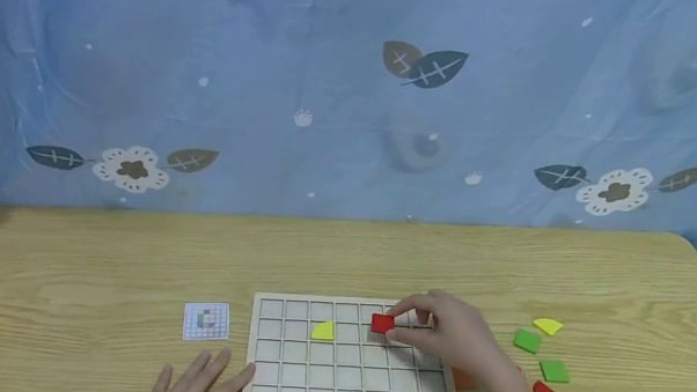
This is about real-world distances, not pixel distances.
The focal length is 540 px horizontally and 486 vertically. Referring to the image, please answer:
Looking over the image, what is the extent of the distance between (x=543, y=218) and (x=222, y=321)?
0.465 meters

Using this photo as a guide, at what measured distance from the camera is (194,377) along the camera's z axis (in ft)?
1.759

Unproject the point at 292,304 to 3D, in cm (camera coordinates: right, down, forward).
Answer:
(-6.8, 14.2, 63.2)

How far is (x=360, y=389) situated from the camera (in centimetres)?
56.0

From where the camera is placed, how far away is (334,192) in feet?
2.329

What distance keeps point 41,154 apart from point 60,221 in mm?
113

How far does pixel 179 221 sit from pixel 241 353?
0.781ft

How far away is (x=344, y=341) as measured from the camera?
0.601 meters

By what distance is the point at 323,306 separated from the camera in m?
0.635

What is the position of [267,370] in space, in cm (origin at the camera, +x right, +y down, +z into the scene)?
(-8.8, 20.7, 56.2)

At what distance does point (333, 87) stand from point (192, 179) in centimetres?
23.0

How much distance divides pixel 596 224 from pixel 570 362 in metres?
0.257

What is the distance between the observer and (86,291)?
60.9cm

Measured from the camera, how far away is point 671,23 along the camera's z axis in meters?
0.565

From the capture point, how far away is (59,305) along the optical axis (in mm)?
592

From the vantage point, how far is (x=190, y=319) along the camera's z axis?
1.962 feet

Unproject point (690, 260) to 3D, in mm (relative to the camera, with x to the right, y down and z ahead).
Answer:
(456, 97, 775)
